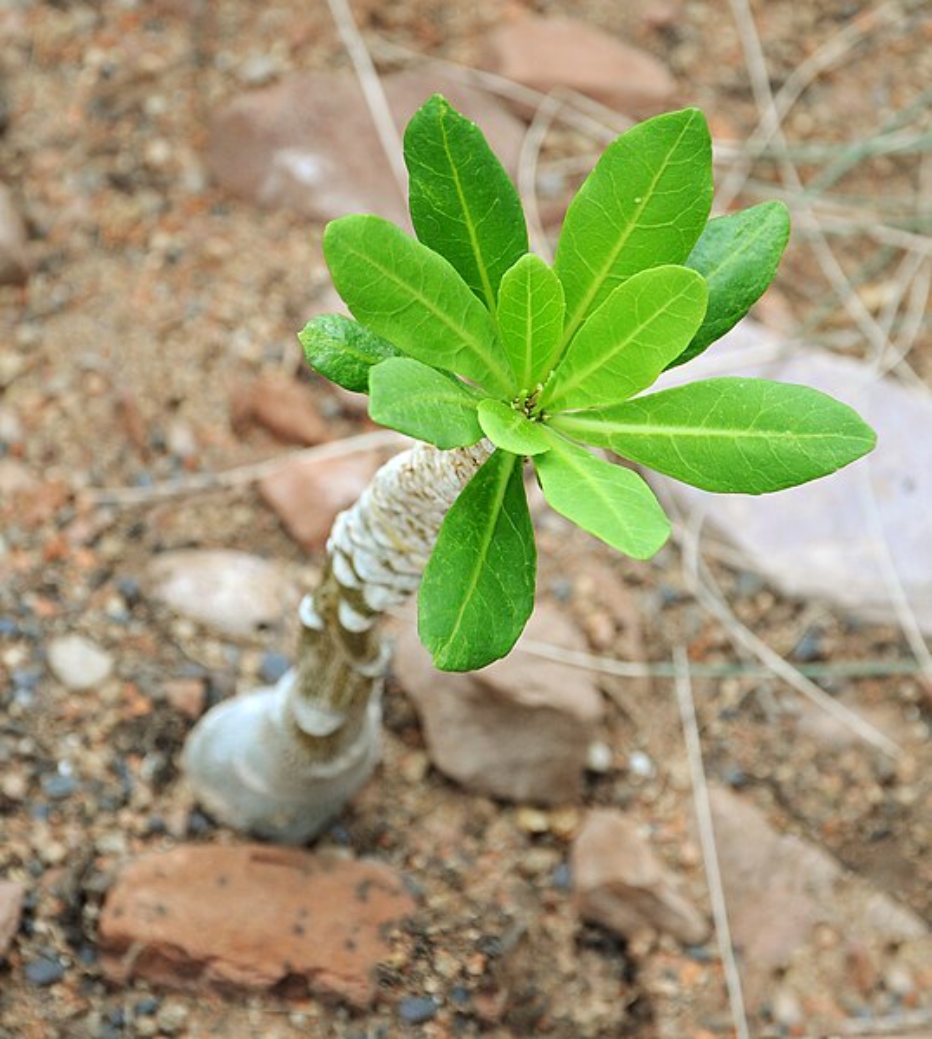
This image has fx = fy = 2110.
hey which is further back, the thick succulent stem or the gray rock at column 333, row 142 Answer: gray rock
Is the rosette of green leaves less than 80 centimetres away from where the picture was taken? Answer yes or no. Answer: yes
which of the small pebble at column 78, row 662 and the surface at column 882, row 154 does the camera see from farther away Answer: surface at column 882, row 154
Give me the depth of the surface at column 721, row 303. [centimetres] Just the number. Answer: 38.6
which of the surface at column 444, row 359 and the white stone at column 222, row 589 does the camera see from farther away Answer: white stone at column 222, row 589
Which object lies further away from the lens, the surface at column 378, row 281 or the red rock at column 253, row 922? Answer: red rock at column 253, row 922
